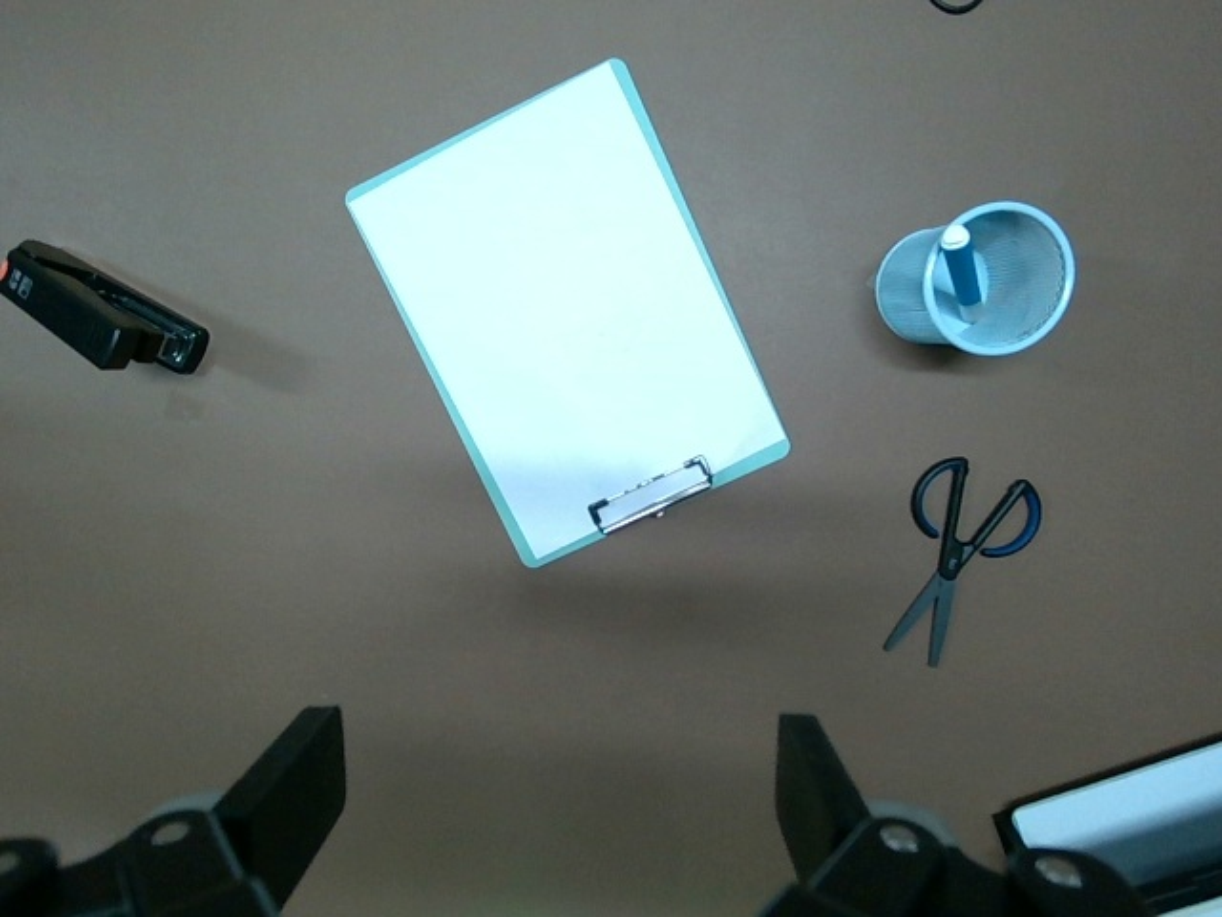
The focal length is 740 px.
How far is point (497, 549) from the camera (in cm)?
57.1
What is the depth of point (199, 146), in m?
0.531
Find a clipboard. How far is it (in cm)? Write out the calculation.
Position in the image: (537, 247)
Edge pixels: (481, 125), (662, 510)
Apparent span = sqrt((662 - 481)^2 + (510 - 125)^2) = 425 px
True span: about 30.7 cm
Distance from the camera = focal length * true span / apparent span = 740 * 30.7 / 425 = 53.5 cm
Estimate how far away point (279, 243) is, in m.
0.540
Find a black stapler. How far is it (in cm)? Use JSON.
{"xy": [96, 314], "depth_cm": 46.8}
